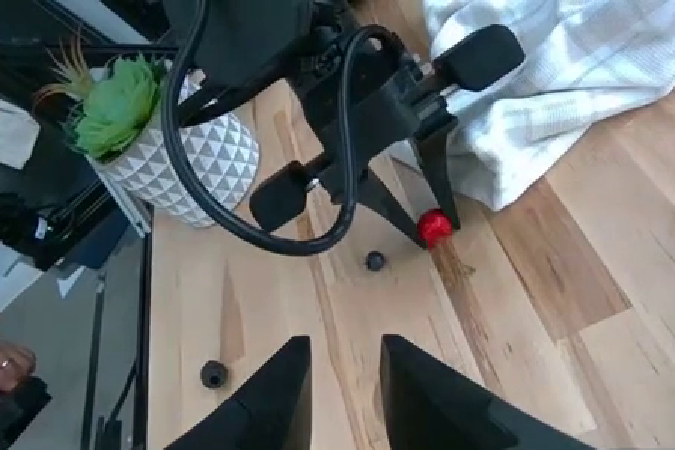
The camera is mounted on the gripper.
Q1. Poking the tiny dark ball at (213, 370) so it drifts toward the small red ball at (434, 225): left or right side, as the camera sees it?
1: right
2: left
A1. 2: left

Q2. Suppose a straight sweep across the picture passes the tiny dark ball at (213, 370) and then the small red ball at (434, 225). Does it end on the right or left side?
1: left
2: right
A2. 2: right

Q3. Scanning the photo from top to bottom, do you reach the small red ball at (434, 225) after the tiny dark ball at (213, 370)?
1: yes
2: no
A3. 2: no

Q4. In image coordinates where y increases downward, which object has the smaller y value: the tiny dark ball at (213, 370) or the small red ball at (434, 225)?
1: the tiny dark ball
2: the small red ball
A4. 2: the small red ball

